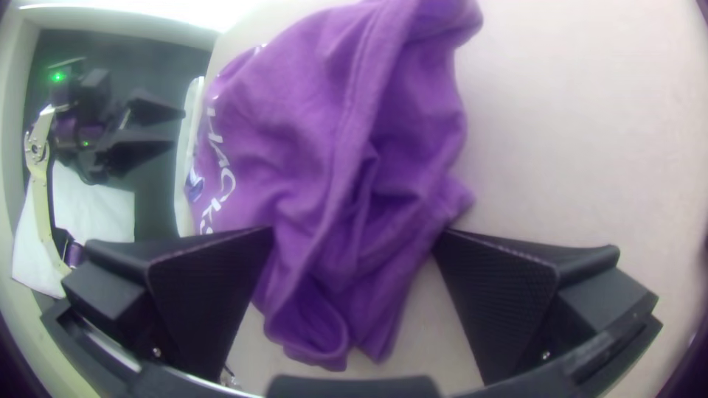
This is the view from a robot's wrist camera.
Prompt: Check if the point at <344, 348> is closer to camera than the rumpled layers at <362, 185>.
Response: No

